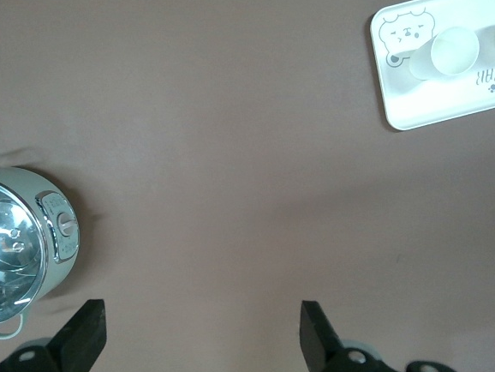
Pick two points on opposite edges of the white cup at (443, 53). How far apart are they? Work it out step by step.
Actual span: about 7.3 cm
Opposite edges: (432, 38), (458, 74)
Span in pixels = sqrt((458 - 432)^2 + (74 - 38)^2) = 44 px
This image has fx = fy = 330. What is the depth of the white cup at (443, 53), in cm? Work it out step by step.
Distance = focal length * actual span / span in pixels = 330 * 7.3 / 44 = 54.8 cm
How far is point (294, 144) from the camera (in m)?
0.624
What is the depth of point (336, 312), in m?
0.664
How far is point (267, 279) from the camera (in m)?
0.655
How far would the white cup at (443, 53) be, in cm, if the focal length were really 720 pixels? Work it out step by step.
Distance = focal length * actual span / span in pixels = 720 * 7.3 / 44 = 119.5 cm
